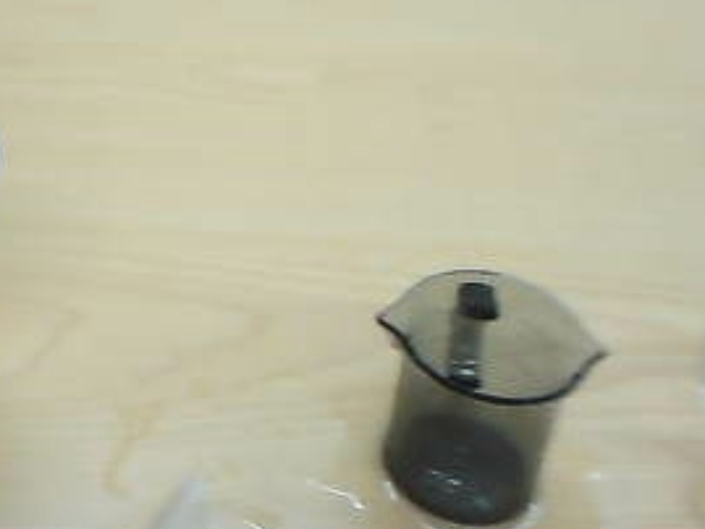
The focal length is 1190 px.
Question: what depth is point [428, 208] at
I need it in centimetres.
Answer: 53 centimetres

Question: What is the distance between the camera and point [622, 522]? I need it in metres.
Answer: 0.41 metres

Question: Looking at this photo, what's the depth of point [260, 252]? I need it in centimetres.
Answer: 49 centimetres

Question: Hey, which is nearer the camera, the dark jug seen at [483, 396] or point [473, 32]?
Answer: the dark jug seen at [483, 396]

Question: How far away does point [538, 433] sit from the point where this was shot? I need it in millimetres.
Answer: 379 millimetres

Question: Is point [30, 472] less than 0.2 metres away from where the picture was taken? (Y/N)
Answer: N

